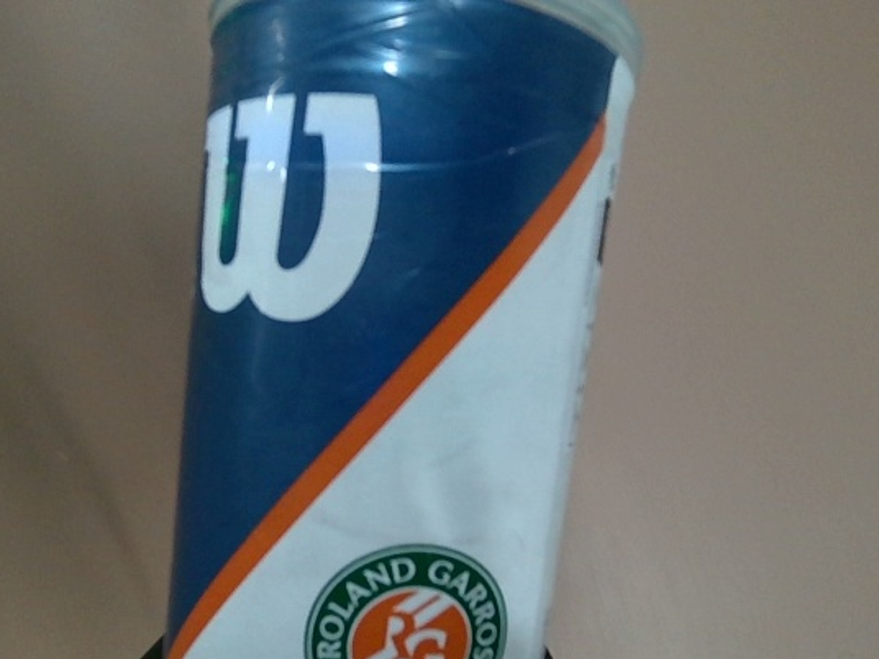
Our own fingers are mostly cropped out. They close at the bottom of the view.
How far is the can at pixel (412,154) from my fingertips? 0.121 m.
